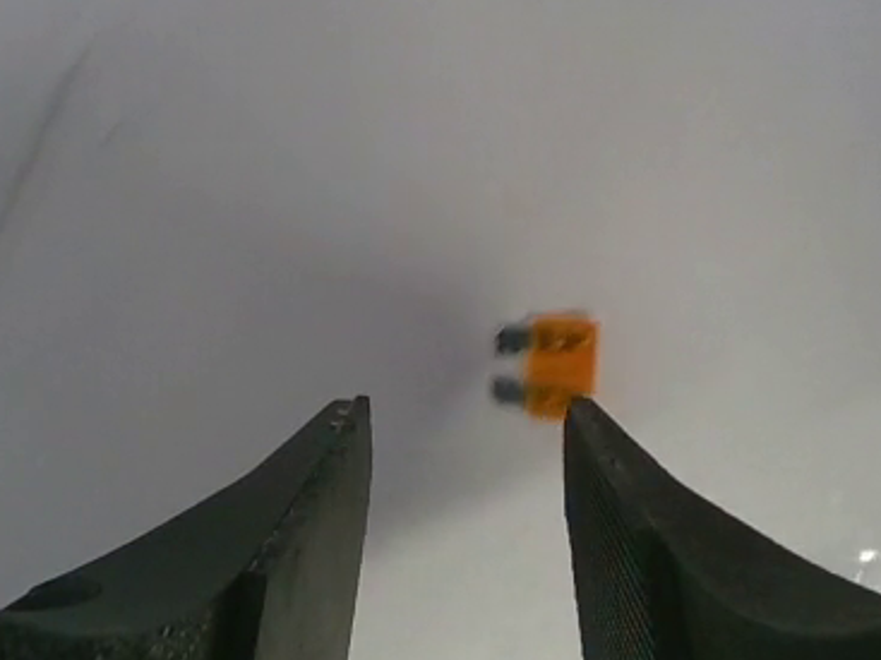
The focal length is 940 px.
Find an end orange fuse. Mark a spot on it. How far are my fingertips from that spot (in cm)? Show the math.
Where the fingertips would meet: pixel (426, 412), depth ≈ 15.0 cm
End orange fuse: pixel (553, 344), depth ≈ 17.4 cm
Forward = object depth - fingertip depth = 17.4 - 15.0 = 2.4 cm
Right of the fingertips ≈ 2.2 cm
Down from the fingertips ≈ -1.0 cm
Total distance = sqrt(forward^2 + right^2 + down^2) = sqrt(2.4^2 + 2.2^2 + (-1.0)^2) = 3.4 cm
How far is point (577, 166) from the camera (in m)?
0.175
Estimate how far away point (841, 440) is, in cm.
18.0
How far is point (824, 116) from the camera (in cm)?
17.9
